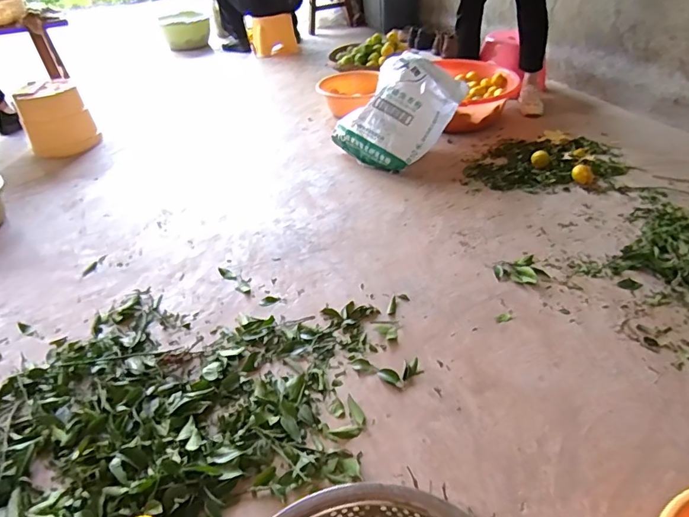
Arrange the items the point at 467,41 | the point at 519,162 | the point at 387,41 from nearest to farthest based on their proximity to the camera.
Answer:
the point at 519,162 → the point at 467,41 → the point at 387,41

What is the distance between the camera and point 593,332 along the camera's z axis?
1.03 m

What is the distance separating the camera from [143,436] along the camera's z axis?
89.0cm

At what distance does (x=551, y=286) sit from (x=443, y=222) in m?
0.37

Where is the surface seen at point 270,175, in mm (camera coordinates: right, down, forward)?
(-263, -295, 1679)

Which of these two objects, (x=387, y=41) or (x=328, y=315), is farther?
(x=387, y=41)

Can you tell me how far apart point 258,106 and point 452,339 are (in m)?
1.69

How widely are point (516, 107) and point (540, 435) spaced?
1463 mm

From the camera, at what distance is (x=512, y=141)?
5.845 ft

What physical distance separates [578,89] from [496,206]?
3.650 feet

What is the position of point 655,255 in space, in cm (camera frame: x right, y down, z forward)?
(79.8, -0.8, 119.7)

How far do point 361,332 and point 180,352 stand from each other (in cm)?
40.2

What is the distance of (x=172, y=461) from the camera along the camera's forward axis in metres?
0.82

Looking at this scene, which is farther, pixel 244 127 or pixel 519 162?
pixel 244 127

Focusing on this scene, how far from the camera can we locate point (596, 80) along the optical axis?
205.4cm

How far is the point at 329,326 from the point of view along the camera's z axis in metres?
1.09

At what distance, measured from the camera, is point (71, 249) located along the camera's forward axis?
1.40 m

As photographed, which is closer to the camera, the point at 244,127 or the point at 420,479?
the point at 420,479

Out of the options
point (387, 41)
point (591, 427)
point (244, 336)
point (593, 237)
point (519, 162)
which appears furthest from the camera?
point (387, 41)

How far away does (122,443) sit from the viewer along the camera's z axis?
88.0 centimetres

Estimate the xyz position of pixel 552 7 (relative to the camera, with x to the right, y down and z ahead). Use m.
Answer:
(0.948, -1.142, 2.137)

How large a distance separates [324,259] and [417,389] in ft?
1.58

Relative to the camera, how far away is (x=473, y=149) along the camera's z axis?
1789 millimetres
